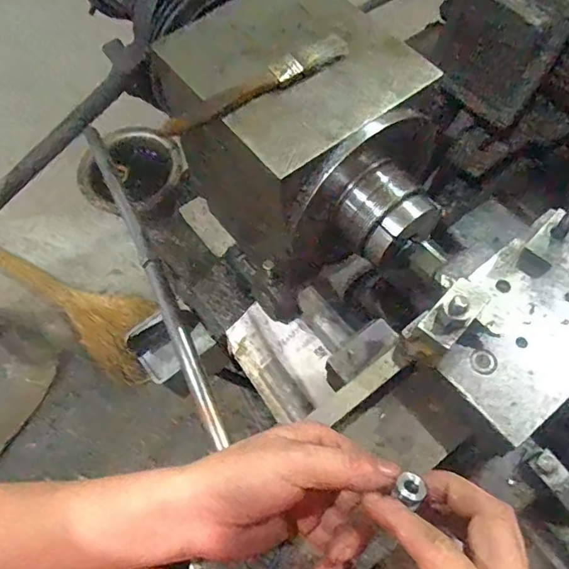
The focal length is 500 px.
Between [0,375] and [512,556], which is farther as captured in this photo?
[0,375]

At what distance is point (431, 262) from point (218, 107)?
10.96 inches

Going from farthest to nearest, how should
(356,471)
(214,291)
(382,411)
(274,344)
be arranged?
(214,291), (274,344), (382,411), (356,471)

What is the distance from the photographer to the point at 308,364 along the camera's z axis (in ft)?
1.84

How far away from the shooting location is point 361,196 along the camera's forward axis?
385mm

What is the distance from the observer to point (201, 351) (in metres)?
0.67

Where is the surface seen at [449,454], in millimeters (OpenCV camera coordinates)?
(128, 131, 388)

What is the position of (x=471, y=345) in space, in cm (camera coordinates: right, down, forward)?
(14.3, 4.7, 38.5)

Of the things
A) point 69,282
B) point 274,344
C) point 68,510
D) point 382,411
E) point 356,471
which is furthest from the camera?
point 69,282

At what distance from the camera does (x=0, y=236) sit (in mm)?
1685

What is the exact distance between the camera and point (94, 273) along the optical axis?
1.69 metres

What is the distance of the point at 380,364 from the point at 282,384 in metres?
0.20

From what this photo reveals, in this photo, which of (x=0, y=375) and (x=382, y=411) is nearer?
(x=382, y=411)

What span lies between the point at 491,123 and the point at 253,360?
383mm

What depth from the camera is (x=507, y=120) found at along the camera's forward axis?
55.7cm

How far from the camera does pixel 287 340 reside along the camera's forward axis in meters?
0.57

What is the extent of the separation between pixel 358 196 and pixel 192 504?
24.3 cm

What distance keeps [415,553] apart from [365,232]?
22.7cm

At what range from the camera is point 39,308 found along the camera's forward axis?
150.8 centimetres

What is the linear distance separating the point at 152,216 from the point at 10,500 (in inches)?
17.25

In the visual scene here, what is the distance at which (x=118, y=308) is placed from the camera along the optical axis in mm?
1374

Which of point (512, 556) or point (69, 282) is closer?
point (512, 556)

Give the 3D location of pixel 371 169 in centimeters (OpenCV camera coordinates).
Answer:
(6.7, -8.9, 38.5)
